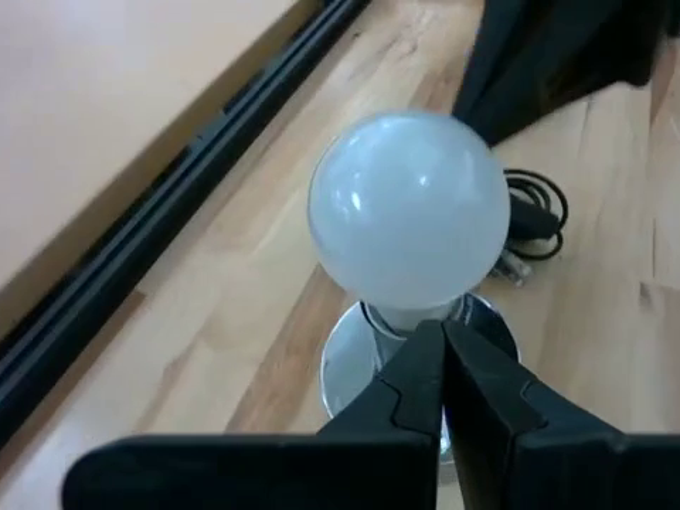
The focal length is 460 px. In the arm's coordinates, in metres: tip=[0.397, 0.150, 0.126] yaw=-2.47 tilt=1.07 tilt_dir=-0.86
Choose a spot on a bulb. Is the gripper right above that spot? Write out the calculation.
Bulb: at (410, 213)
Spot straight below the gripper: (443, 485)
Error right in the image ≈ -0.006 m
Error up in the image ≈ 0.026 m
Image right, in the arm's axes = (cos(yaw), sin(yaw)) = (cos(-2.47), sin(-2.47)) = (-0.783, -0.622)
Image up, in the arm's axes = (-sin(yaw), cos(yaw)) = (0.622, -0.783)
Move = error right · image right + error up · image up = -0.006 · (-0.783, -0.622) + 0.026 · (0.622, -0.783) = (0.021, -0.017) m
New position = tip + move = (0.397, 0.150) + (0.021, -0.017) = (0.418, 0.133) m
Length of the move = √(0.021² + (-0.017)²) = 0.027 m
Lined up (within 0.02 m)? 0.027 ≥ 0.02, so no
